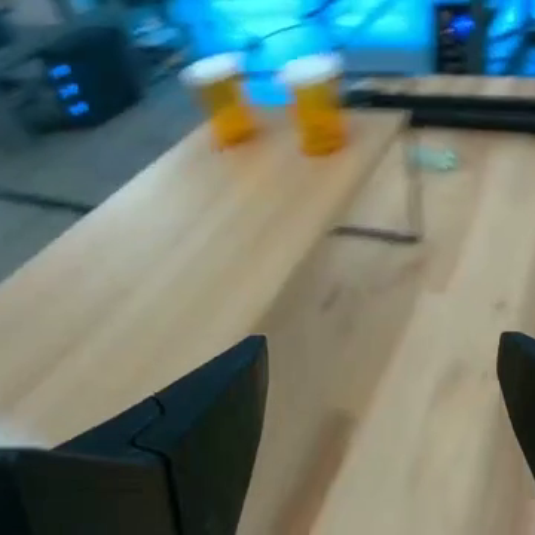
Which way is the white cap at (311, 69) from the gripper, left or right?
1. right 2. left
2.

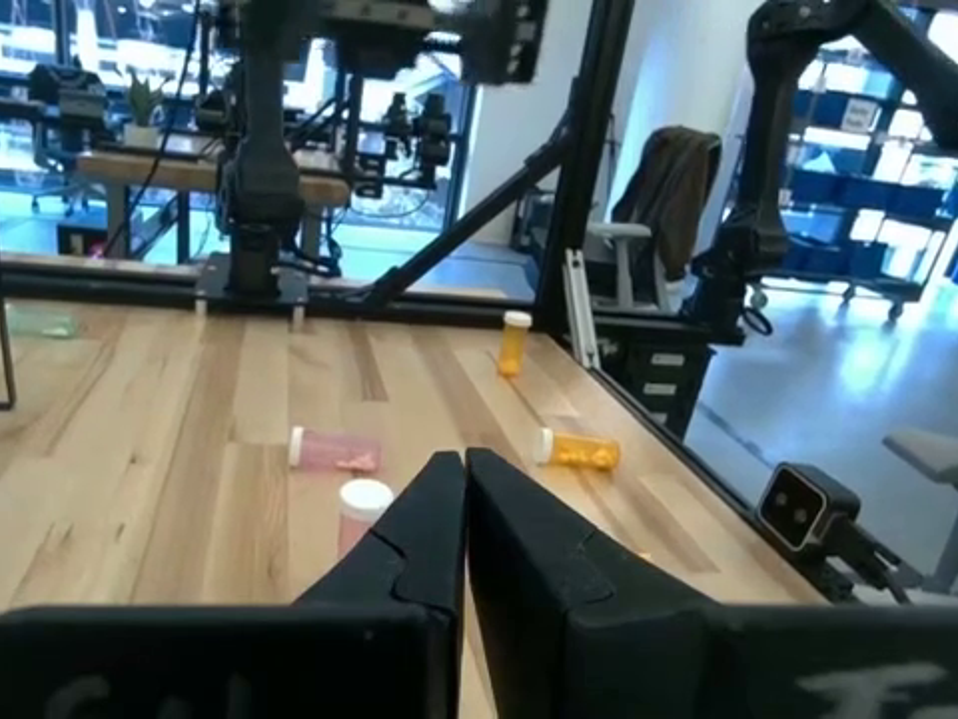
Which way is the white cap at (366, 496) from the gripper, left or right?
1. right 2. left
2.

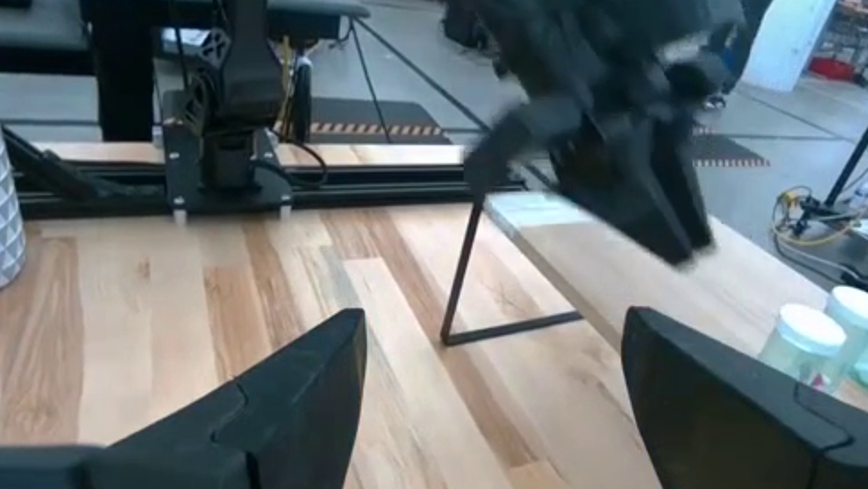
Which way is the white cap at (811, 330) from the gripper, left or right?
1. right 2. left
1.

